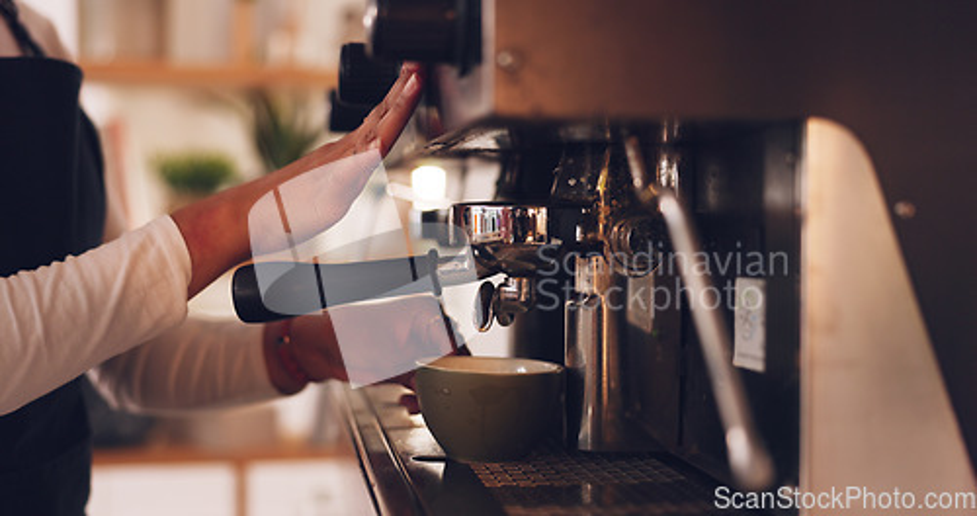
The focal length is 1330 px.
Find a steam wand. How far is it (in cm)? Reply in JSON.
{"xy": [708, 331], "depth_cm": 72.3}
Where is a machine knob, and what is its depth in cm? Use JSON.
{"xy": [364, 75], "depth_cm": 94.1}
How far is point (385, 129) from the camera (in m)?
0.869
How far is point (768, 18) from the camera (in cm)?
76.2
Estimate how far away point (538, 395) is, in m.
0.893
